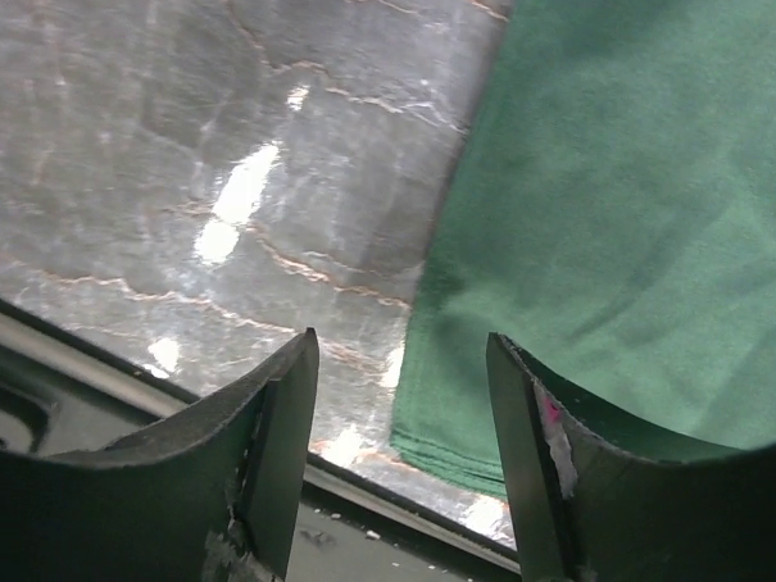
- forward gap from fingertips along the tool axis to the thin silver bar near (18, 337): 2 centimeters
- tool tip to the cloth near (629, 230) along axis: 3 centimeters
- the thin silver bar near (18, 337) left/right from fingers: 14 centimeters left
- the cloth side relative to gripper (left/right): Right
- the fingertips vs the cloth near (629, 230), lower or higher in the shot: Lower
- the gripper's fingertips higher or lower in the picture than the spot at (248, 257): Lower
